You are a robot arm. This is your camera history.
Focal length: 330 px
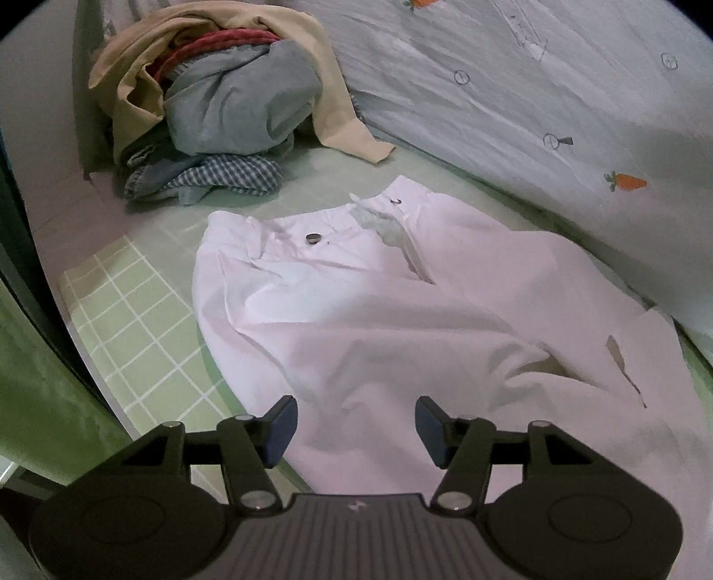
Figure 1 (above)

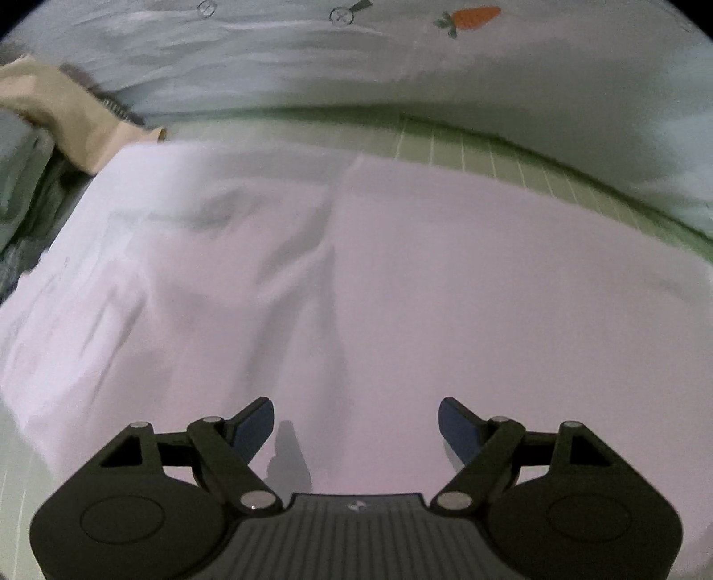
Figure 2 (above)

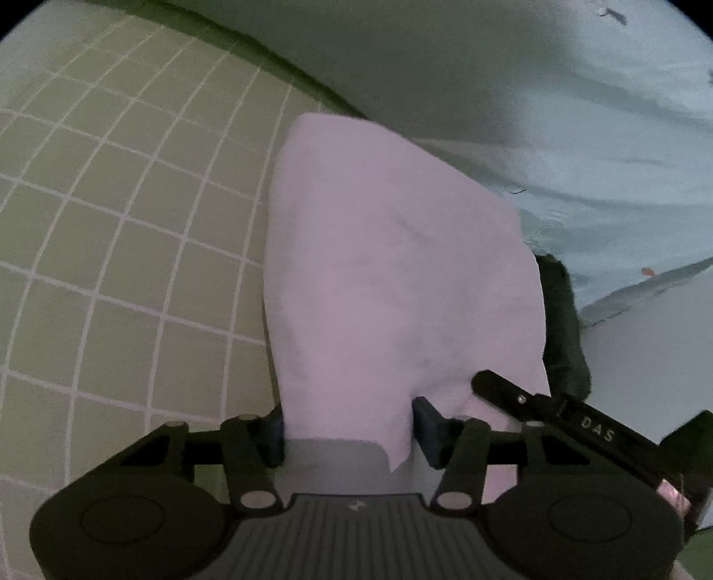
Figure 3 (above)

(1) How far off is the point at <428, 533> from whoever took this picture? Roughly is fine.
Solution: 5 centimetres
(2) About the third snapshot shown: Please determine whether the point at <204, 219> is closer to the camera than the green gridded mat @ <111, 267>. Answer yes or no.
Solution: no
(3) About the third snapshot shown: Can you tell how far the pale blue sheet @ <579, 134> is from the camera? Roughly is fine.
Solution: 26 centimetres
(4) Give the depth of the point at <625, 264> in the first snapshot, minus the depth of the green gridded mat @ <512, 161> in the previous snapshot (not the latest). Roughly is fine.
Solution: 10 centimetres
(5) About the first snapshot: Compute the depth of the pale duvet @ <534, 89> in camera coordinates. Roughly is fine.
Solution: 38 centimetres
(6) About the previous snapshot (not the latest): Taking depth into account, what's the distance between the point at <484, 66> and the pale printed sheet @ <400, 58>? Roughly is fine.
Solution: 9 centimetres
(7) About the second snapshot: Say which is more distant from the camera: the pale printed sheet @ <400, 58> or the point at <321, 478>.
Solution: the pale printed sheet @ <400, 58>
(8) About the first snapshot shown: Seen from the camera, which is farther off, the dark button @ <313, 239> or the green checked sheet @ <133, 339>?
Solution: the dark button
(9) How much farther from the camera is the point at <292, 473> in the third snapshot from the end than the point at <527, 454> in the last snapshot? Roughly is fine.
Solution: 15 centimetres
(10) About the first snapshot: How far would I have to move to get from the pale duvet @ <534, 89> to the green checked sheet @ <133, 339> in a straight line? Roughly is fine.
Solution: 65 centimetres
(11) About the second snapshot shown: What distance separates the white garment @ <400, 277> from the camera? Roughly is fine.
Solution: 22 centimetres
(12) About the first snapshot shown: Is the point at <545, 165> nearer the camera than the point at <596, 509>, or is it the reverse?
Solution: the point at <596, 509>
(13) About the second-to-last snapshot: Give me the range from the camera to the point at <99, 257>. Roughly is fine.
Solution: 23 centimetres
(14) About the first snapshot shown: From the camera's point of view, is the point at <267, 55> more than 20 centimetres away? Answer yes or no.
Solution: yes
